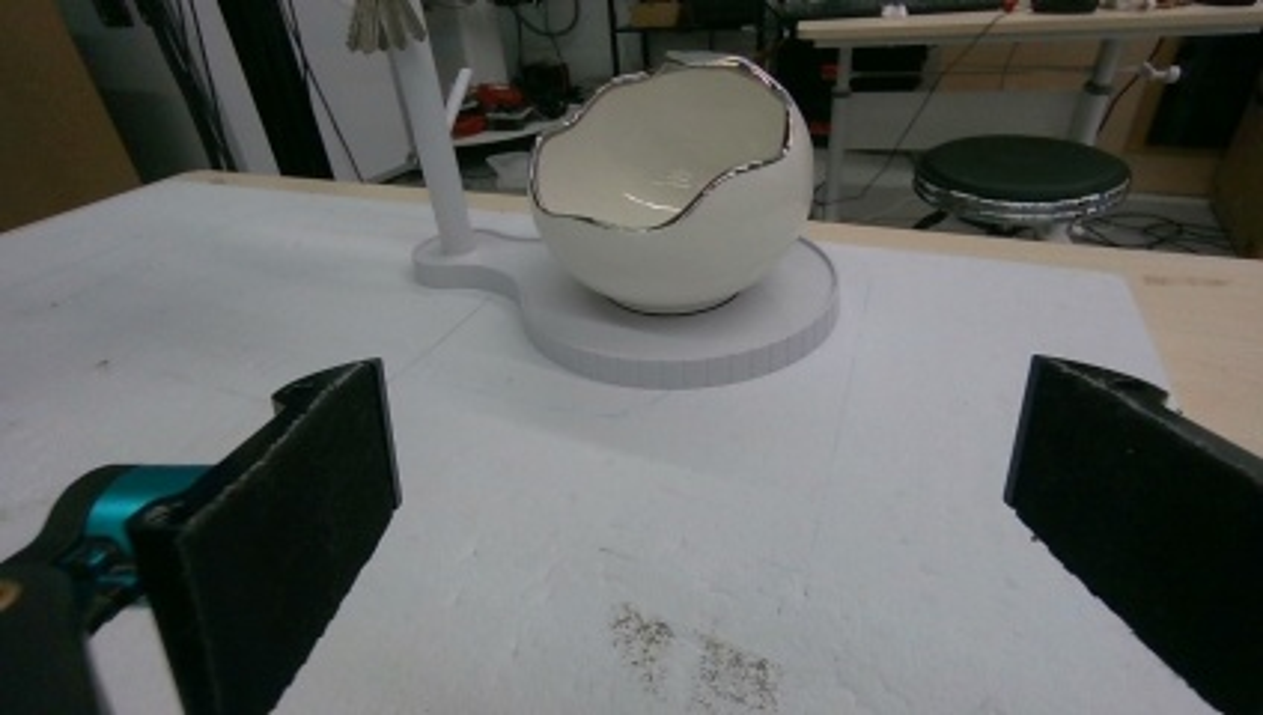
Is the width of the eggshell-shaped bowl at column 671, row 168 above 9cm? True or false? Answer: True.
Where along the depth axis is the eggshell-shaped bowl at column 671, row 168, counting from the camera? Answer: 337mm.
